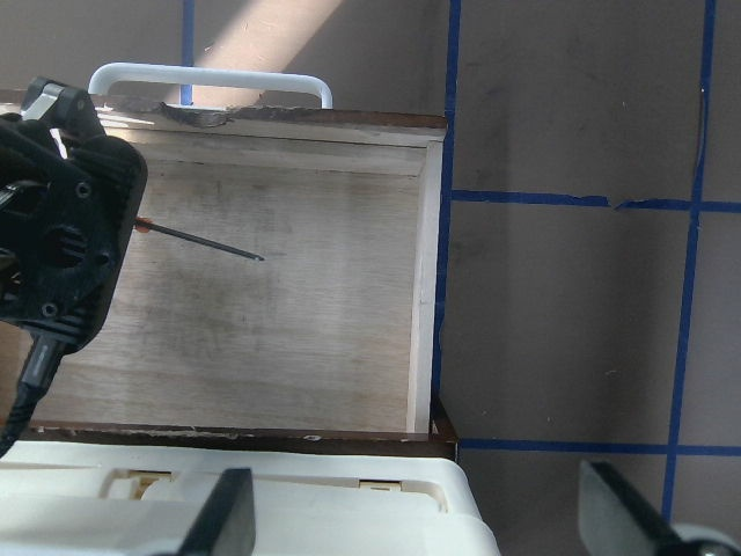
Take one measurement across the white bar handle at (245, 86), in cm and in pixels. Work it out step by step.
Physical size ≈ 16.0 cm
Edges: (91, 76), (330, 92)
Apparent size = √((330 − 91)² + (92 − 76)²) = 240 px
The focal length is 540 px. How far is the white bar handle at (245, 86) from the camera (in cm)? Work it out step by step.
Distance from the camera = focal length × physical size / apparent size = 540 × 16.0 / 240 = 36.0 cm
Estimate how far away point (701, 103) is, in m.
0.494
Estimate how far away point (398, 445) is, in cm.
30.1
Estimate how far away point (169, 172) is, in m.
0.394
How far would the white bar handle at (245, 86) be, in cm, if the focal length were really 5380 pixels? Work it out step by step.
Distance from the camera = focal length × physical size / apparent size = 5380 × 16.0 / 240 = 358.7 cm
